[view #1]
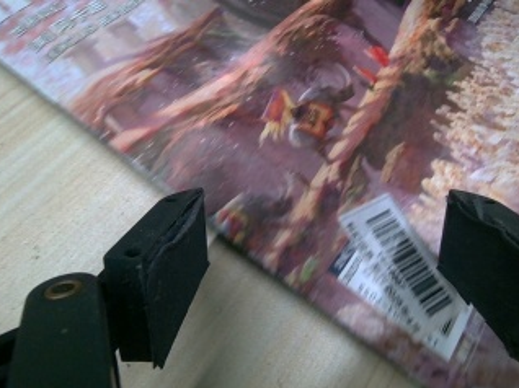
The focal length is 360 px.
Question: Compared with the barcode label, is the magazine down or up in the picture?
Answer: Up

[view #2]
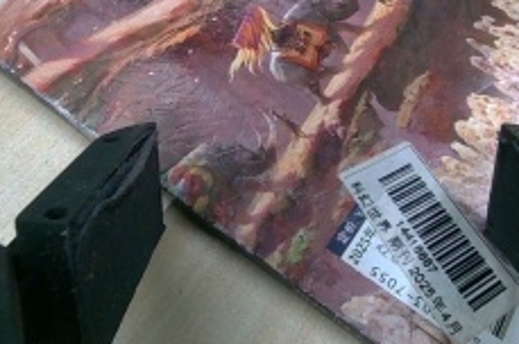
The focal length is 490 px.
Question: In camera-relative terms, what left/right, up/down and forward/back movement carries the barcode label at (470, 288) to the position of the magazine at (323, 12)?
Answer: 2.7 centimetres to the left, then 6.2 centimetres up, then 3.0 centimetres forward

